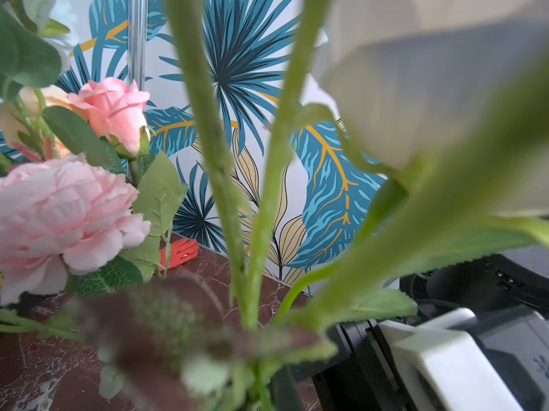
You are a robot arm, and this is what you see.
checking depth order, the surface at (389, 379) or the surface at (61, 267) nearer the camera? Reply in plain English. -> The closer one is the surface at (61, 267).
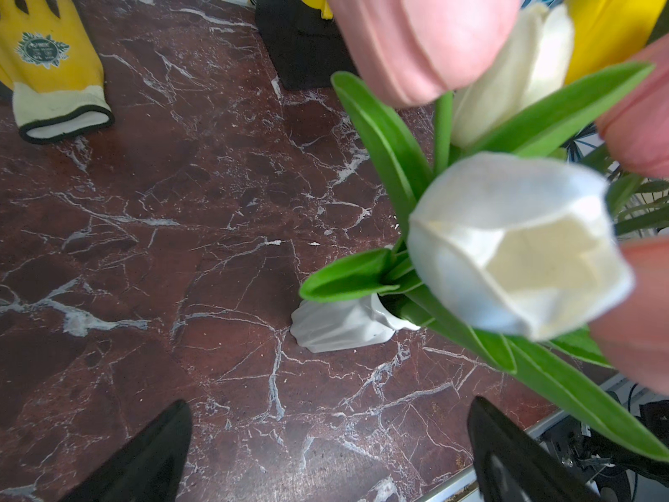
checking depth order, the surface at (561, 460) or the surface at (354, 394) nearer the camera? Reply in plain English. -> The closer one is the surface at (354, 394).
